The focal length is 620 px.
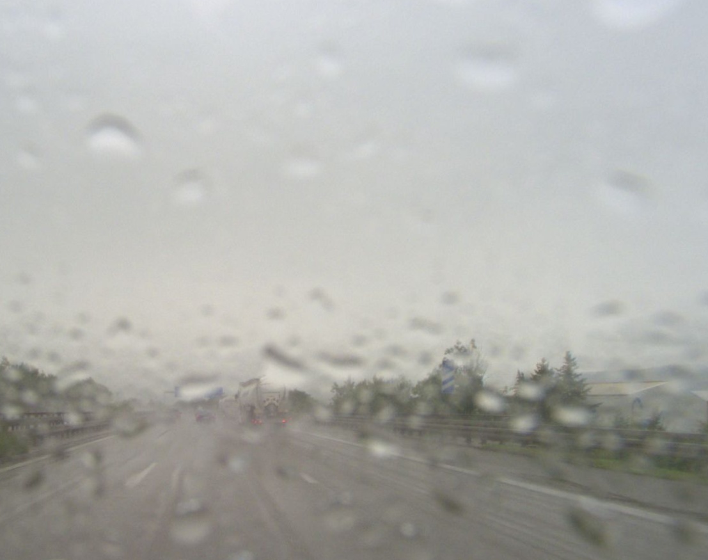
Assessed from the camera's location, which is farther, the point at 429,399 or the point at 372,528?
the point at 429,399

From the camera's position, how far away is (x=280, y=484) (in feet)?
130

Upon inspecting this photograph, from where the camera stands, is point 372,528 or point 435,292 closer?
point 372,528

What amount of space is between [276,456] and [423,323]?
15.3 meters

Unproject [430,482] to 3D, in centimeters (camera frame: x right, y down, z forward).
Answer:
(348, 927, 2924)

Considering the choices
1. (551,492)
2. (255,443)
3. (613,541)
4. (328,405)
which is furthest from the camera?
(328,405)

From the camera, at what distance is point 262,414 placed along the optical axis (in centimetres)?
4060

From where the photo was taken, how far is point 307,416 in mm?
40707

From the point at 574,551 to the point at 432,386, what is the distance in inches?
934

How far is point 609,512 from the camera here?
940 centimetres

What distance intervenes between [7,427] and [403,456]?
59.8 ft

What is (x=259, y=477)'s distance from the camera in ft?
129

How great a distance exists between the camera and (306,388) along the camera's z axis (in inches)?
1626

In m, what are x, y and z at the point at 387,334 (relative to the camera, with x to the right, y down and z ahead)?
(1.42, 2.65, 30.69)

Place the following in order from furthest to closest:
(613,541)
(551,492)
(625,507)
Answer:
(551,492)
(625,507)
(613,541)

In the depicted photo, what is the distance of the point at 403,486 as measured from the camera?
29.3 m

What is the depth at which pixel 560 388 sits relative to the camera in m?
74.1

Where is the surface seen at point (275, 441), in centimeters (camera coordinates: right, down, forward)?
(-512, 1055, 4021)

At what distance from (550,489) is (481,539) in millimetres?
4870

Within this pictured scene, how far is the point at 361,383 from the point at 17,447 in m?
49.2

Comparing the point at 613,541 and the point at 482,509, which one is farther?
the point at 482,509

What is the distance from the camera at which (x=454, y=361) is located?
2893 centimetres

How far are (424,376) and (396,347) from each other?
6.13 feet
